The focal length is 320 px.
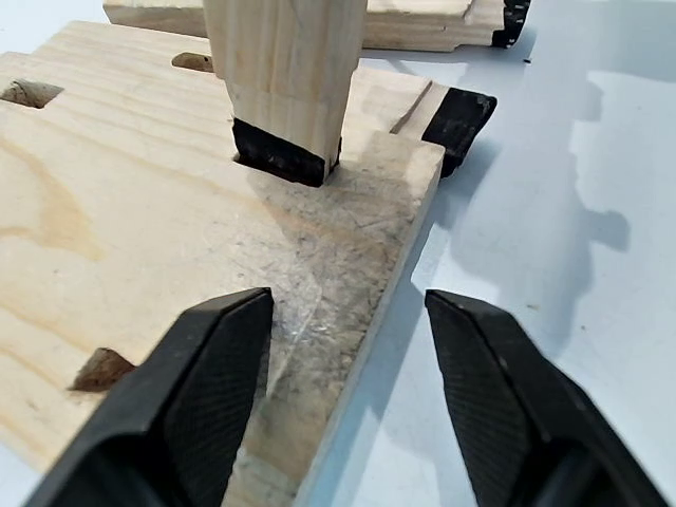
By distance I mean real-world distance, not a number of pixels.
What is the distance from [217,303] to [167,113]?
0.120 meters

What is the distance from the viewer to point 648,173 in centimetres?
14.2

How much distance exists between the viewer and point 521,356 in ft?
0.200

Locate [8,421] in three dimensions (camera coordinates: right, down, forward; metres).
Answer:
(-0.094, 0.041, 0.088)

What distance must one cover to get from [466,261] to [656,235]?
7.8 cm

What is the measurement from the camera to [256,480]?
3.18 inches

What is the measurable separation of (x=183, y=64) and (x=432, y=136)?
140 mm

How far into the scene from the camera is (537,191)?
145mm

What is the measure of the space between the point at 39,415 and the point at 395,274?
0.111m

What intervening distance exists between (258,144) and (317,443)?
3.99 inches

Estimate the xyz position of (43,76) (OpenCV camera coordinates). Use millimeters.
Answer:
(-161, -107, 167)

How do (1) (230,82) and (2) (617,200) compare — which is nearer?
(1) (230,82)

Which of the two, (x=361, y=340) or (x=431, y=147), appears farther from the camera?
(x=431, y=147)

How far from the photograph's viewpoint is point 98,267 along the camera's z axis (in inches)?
4.26

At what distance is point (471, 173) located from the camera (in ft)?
0.505

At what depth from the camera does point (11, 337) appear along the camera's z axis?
98mm

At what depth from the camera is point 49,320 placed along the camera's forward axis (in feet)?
0.330

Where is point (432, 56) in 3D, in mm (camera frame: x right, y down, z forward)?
(55, -136, 199)

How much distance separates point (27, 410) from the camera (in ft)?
0.290

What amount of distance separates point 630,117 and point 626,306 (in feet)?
0.349
